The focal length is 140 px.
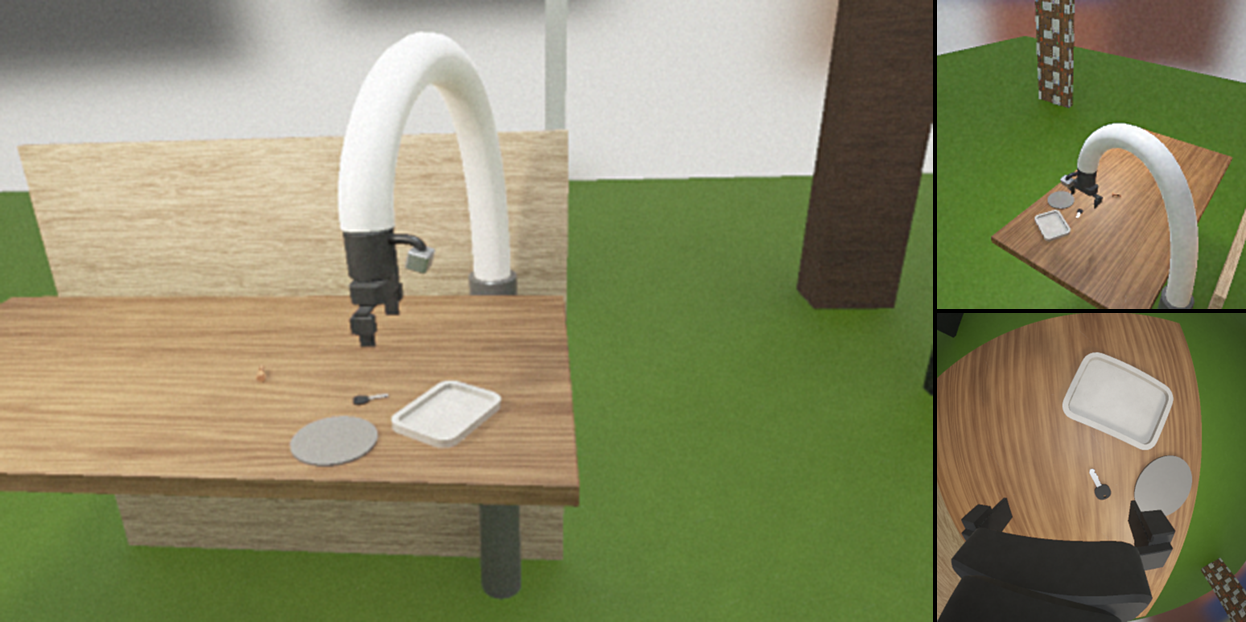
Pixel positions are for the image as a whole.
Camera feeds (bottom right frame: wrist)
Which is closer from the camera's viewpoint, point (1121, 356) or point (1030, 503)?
point (1121, 356)

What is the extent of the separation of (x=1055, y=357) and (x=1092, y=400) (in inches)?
3.21

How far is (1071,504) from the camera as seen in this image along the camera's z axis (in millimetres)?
202

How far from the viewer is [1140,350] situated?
143mm

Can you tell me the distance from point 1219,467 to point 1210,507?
41.7 centimetres

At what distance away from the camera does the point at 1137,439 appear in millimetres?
175

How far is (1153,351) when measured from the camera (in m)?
0.14

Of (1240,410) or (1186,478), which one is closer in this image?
(1186,478)

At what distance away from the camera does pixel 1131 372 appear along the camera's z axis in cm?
14.6

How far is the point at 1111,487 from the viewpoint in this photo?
0.643 ft

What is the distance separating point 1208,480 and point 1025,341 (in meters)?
1.45

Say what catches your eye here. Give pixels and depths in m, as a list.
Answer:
- coaster (1163, 484): 0.192 m
- key (1100, 487): 0.192 m
- tray (1118, 401): 0.162 m

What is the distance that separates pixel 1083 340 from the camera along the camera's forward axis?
0.14 metres

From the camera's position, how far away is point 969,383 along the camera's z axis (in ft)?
0.48

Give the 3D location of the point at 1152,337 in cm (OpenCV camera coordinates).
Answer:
(8.9, -19.2, 13.5)

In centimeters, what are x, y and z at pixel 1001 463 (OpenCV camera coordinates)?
(-13.5, -0.5, 18.5)

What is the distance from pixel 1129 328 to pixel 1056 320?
108 mm

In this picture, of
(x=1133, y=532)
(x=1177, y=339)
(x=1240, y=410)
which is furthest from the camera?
(x=1240, y=410)
